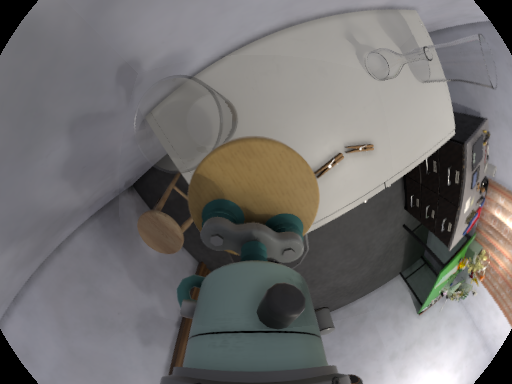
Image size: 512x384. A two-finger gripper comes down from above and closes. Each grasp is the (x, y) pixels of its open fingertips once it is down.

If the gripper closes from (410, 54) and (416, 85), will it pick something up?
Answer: No

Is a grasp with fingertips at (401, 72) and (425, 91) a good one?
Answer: No

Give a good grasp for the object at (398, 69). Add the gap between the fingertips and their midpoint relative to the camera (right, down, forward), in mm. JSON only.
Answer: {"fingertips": [[410, 43], [419, 68]], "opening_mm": 44, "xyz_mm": [255, -218, 132]}

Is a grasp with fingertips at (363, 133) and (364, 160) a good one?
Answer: Yes

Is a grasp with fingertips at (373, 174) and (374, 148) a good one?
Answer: No

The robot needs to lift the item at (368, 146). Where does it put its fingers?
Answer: [[359, 139], [359, 156]]

